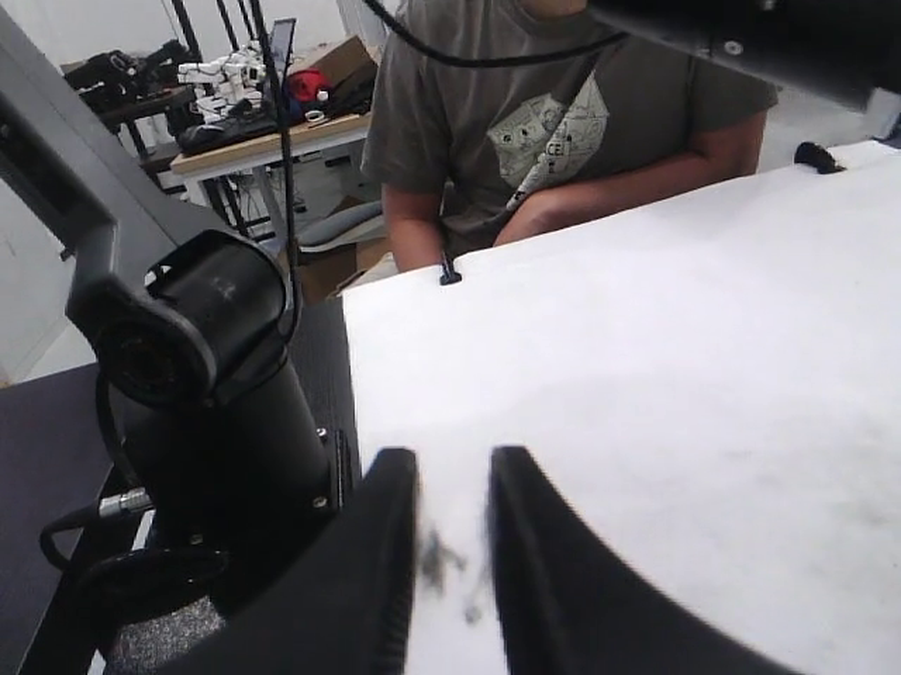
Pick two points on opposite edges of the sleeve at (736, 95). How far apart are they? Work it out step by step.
Actual span: about 8.6 cm
Edges: (690, 95), (776, 95)
Span in pixels = 776 - 690 = 86 px
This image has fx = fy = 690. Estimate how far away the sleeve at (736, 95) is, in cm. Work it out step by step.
Depth = focal length * actual span / span in pixels = 690 * 8.6 / 86 = 69.0 cm
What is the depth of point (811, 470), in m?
0.360
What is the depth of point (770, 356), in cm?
45.4
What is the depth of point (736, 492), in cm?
35.7
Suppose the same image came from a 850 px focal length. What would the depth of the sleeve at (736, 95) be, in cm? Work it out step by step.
Depth = focal length * actual span / span in pixels = 850 * 8.6 / 86 = 85.0 cm
